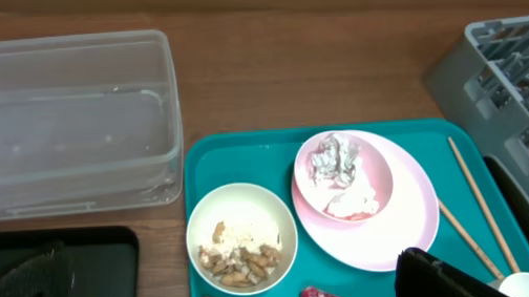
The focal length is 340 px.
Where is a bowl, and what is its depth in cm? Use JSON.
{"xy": [239, 200], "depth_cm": 40.7}
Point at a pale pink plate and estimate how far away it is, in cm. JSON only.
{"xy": [365, 245], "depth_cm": 41.0}
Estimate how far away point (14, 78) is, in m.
0.458
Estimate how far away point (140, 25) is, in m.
0.577
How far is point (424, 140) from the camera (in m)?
0.498
